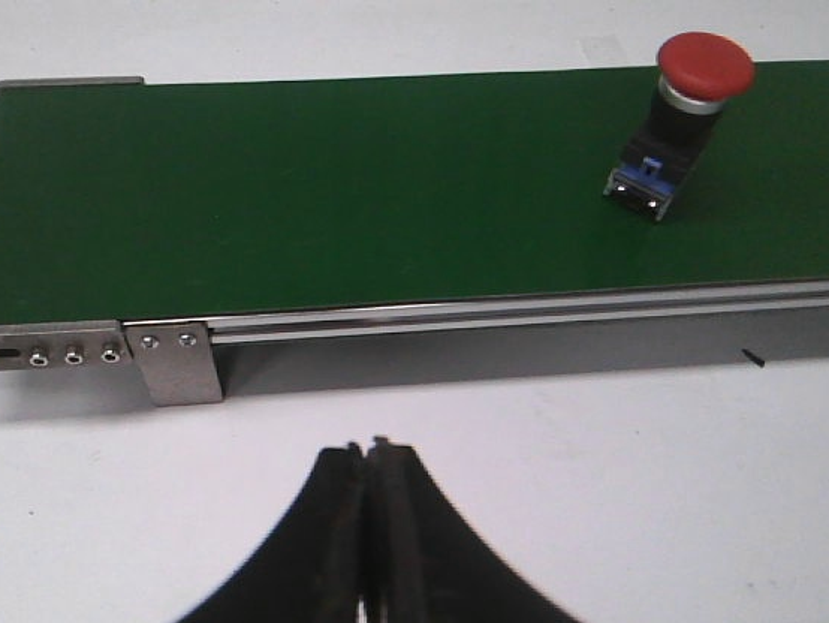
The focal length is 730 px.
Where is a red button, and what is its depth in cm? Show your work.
Location: (701, 63)
Edge pixels: (660, 66), (753, 66)
Size in pixels = 753 - 660 = 93 px
Real size ≈ 3.6 cm
Distance = focal length * real size / size in pixels = 730 * 3.6 / 93 = 28.3 cm
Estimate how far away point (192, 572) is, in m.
0.319
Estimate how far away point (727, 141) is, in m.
0.379
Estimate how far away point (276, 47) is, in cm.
52.0
